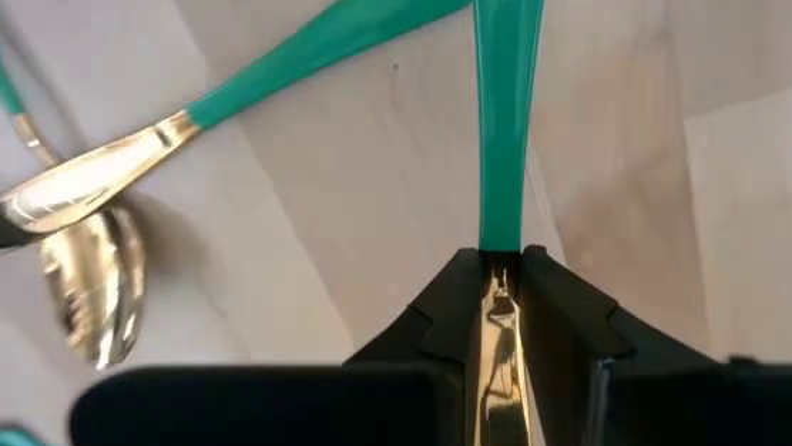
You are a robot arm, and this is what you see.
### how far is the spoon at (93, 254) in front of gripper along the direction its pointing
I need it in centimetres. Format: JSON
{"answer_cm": 4.9}

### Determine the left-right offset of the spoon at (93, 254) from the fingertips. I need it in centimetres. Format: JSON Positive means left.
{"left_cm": 13.9}

